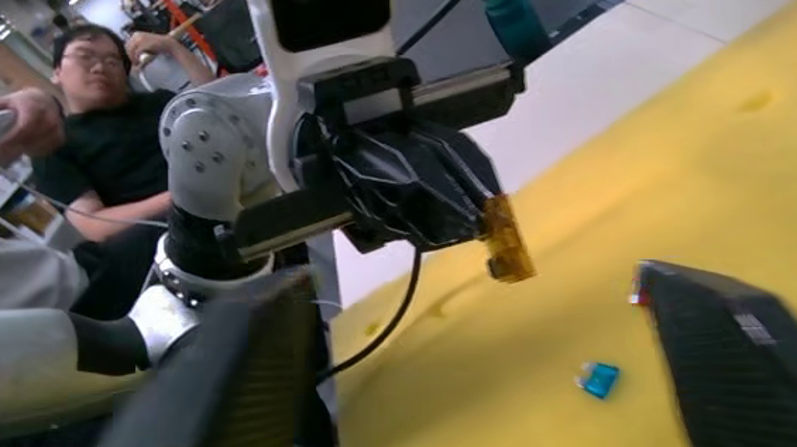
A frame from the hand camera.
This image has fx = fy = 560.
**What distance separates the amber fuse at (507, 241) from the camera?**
approx. 12 cm

